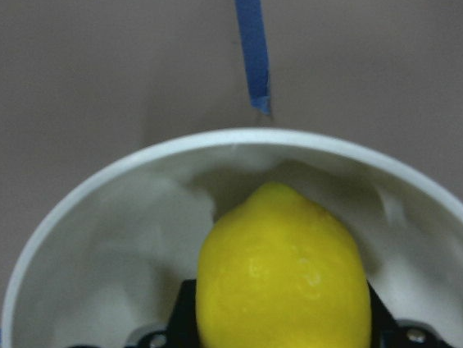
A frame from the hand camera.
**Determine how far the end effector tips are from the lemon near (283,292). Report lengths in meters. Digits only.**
0.052

